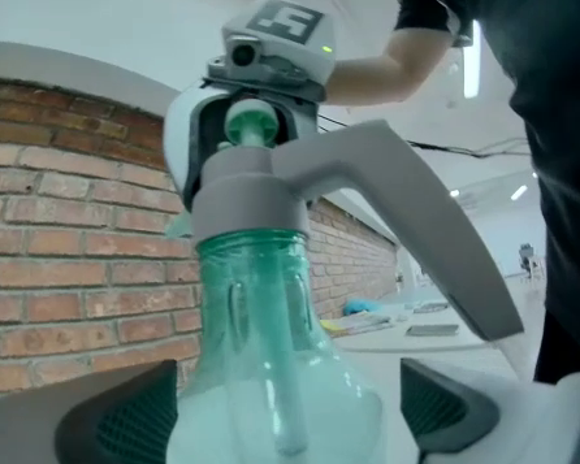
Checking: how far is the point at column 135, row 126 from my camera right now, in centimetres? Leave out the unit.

43

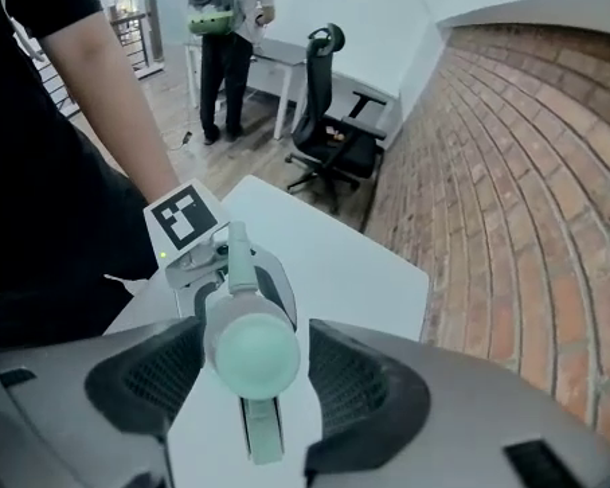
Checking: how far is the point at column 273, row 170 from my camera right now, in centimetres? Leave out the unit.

161

